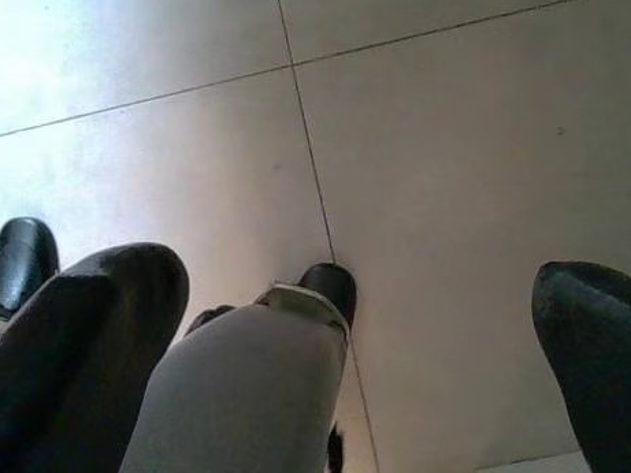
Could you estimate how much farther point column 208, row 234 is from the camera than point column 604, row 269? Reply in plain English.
Close to 0.525 m.
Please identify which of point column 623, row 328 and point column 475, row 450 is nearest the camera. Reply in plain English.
Point column 623, row 328 is closer.
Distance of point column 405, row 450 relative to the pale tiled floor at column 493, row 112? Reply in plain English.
Roughly 0.377 m.
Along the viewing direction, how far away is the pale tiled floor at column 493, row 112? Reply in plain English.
Estimated at 0.582 m.
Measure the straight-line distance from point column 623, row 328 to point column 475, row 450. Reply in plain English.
Close to 0.586 m.
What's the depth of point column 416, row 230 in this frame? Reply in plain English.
It's roughly 0.594 m from the lens.
